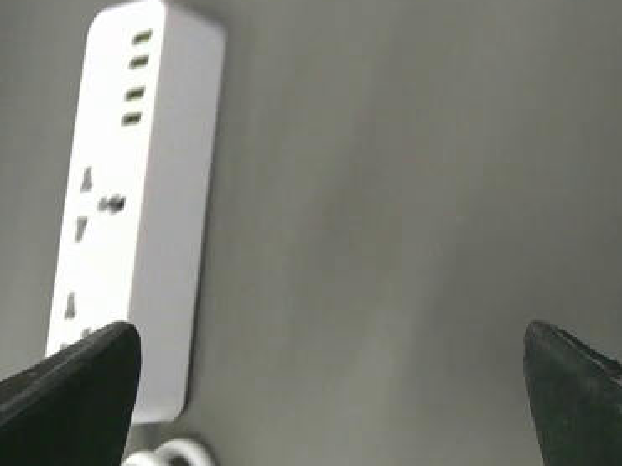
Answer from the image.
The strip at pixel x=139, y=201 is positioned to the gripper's left.
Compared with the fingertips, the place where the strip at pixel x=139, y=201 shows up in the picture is higher.
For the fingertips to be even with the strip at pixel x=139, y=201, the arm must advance 8 cm.
